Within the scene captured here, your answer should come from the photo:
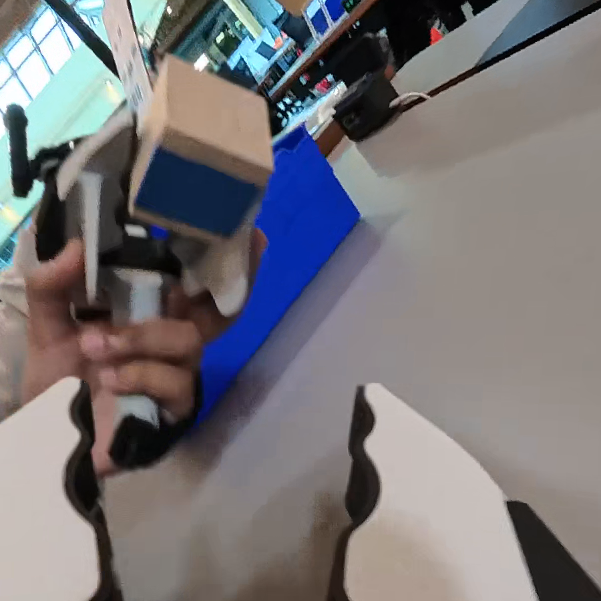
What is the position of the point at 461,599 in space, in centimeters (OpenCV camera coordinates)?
(2.2, 4.1, 7.0)

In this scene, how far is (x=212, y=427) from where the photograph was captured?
44.7 cm

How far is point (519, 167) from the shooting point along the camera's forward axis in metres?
0.406

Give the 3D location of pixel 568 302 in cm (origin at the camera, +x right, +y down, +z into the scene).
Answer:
(11.7, 0.6, 26.6)

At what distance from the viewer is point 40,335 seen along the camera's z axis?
258 mm

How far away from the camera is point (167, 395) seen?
0.245 meters

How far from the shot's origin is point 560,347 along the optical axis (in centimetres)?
24.7

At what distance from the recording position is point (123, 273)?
10.68 inches

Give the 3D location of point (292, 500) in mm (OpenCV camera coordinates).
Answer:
(-5, 115, 290)

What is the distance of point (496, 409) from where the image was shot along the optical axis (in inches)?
9.55

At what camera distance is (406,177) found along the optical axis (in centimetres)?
55.4

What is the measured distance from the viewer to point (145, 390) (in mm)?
241
